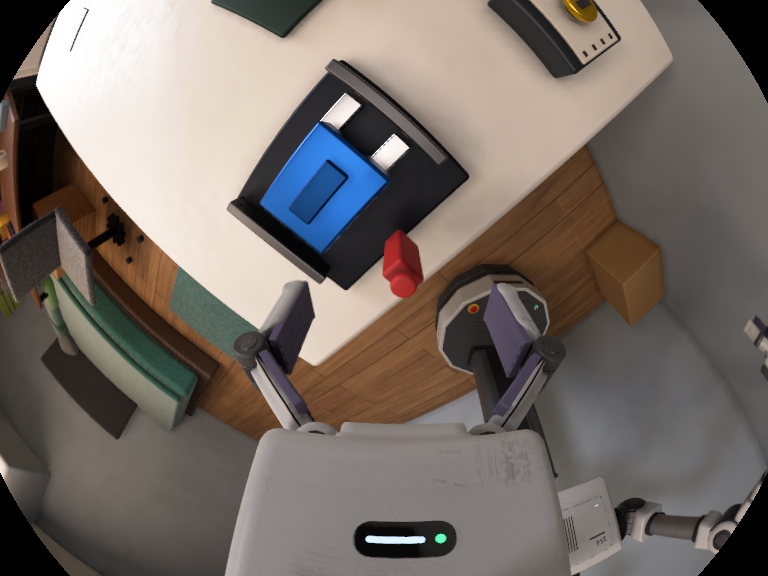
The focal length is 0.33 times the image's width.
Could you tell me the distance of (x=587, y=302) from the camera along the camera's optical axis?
1277mm

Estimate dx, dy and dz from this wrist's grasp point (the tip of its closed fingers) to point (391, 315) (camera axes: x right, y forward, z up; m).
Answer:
(0.032, 1.251, -0.143)

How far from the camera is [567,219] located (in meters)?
1.02

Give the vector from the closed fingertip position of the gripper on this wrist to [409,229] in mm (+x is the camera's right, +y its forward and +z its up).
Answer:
(25, 200, 84)

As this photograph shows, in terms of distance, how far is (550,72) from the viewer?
20.3 cm

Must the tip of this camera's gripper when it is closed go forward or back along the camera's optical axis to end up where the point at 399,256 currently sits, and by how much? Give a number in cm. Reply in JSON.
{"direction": "forward", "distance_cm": 9.6}

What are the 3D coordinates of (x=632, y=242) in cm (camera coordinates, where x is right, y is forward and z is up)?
(123.8, 83.8, 22.7)

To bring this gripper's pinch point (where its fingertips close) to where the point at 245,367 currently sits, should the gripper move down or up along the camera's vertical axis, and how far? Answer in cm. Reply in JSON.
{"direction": "down", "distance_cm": 2.6}

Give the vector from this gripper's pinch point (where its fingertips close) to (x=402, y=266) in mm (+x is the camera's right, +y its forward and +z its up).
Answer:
(8, 93, 26)

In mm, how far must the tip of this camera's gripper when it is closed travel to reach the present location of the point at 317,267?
232

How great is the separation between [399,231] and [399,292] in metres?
0.09

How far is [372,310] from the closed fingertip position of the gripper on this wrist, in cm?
30.3

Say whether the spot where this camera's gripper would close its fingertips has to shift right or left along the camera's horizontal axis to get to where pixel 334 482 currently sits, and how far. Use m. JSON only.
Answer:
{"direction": "left", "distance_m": 0.019}

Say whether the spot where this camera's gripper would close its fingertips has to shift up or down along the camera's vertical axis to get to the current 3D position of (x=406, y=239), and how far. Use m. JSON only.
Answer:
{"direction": "up", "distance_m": 0.060}

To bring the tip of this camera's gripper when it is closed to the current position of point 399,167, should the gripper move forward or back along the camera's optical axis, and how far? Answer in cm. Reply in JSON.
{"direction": "forward", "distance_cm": 15.5}

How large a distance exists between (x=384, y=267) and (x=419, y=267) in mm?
35

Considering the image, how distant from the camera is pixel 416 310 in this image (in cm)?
136.0

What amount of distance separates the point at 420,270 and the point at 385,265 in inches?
1.34

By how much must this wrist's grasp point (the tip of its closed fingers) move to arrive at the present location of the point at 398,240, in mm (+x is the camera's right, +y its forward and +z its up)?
(6, 127, 56)

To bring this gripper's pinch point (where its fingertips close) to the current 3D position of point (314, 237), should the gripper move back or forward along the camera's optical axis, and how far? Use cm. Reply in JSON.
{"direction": "forward", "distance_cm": 14.6}
